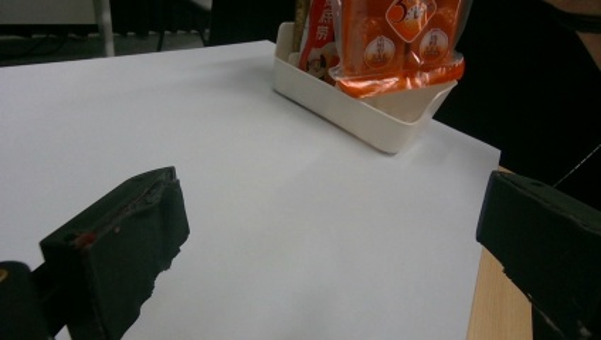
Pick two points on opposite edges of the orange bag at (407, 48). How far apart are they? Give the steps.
Physical size ≈ 13.8 cm
Endpoints: (340, 48), (454, 48)
Size in the image = 454 - 340 = 114 px
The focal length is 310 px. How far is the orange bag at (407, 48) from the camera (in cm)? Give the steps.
Depth = focal length · physical size / size in the image = 310 · 13.8 / 114 = 37.5 cm
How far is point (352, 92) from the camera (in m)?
0.366
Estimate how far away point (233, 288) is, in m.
0.198
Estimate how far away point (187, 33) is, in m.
2.511
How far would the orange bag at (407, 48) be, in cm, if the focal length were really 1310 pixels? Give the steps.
Depth = focal length · physical size / size in the image = 1310 · 13.8 / 114 = 158.6 cm
